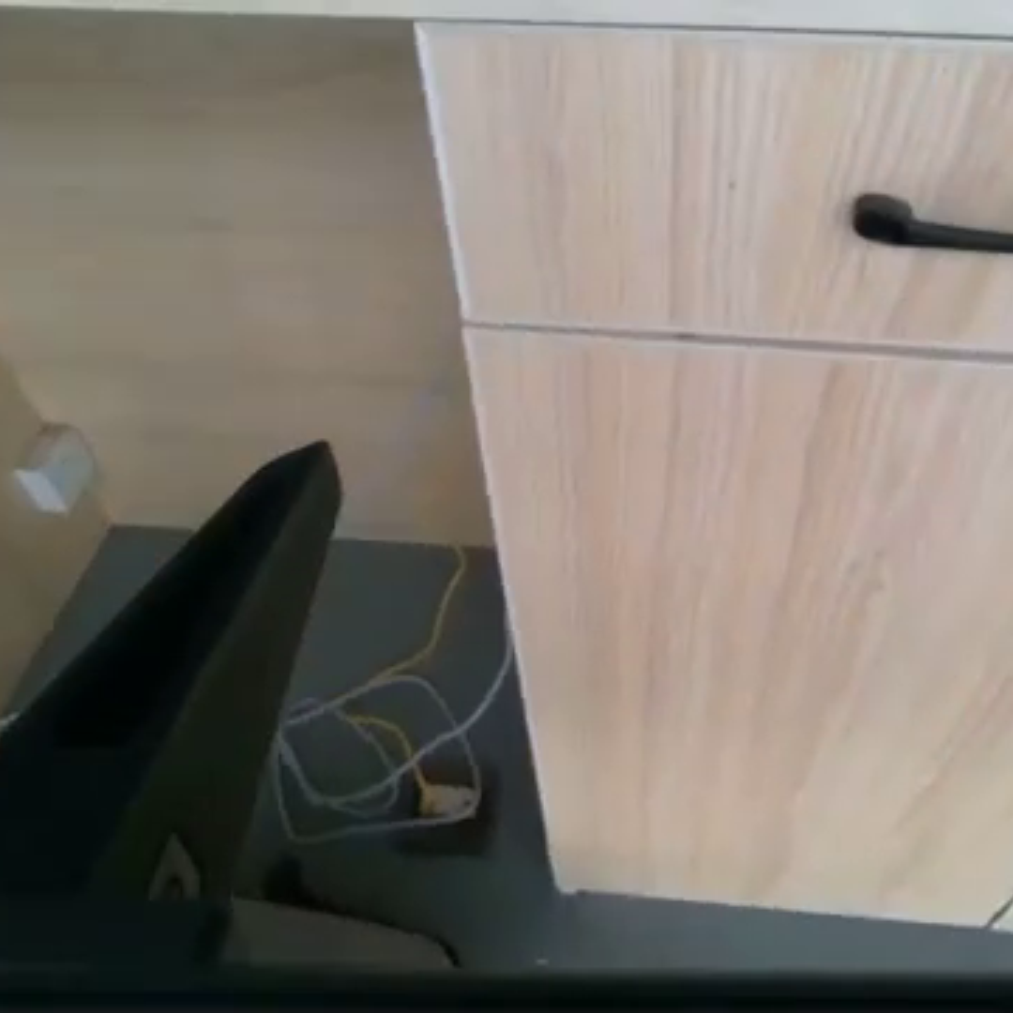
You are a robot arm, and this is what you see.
Which half of the picture would contain the small white block near (54, 476), right or left, after a flip that keeps the left and right edges where they are? -> Left
Would the small white block near (54, 476) have to move rightward in the picture to reach its centre? -> Yes
Which way should the wrist camera pan, right or left, to bring the drawer near (668, 156) to the middle of the image? -> Right
